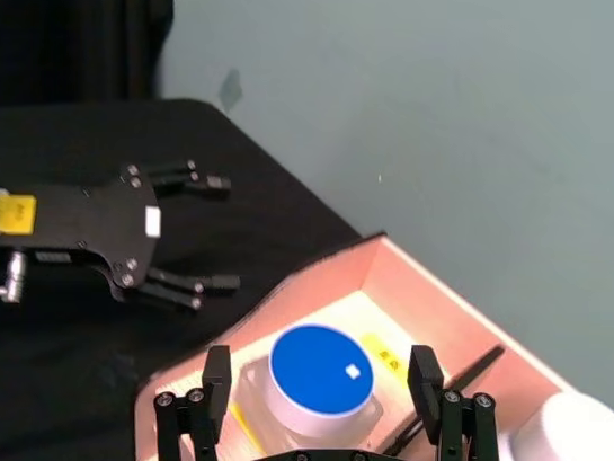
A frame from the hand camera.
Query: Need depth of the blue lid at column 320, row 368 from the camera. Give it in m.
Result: Somewhere near 0.219 m.
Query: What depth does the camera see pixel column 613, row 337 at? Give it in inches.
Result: Close to 14.7 in.
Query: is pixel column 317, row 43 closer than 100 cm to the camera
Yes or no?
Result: yes
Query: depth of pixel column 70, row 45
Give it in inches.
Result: That's 33.0 in.
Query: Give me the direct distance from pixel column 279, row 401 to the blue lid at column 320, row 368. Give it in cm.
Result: About 2.5 cm, straight-line.
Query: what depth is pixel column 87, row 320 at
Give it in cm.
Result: 37.2 cm or so.
